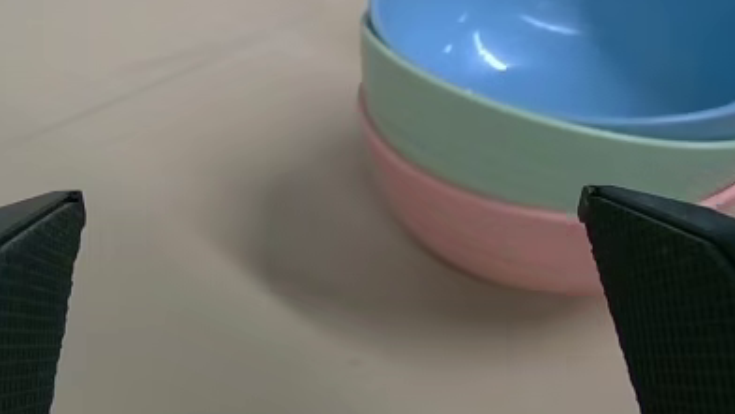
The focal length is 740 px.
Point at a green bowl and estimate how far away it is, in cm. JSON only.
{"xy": [497, 150], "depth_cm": 21.0}
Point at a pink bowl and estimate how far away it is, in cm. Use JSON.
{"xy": [510, 231], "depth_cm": 22.3}
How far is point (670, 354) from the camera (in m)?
0.081
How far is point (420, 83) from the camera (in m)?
0.218
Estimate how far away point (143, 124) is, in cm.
35.4
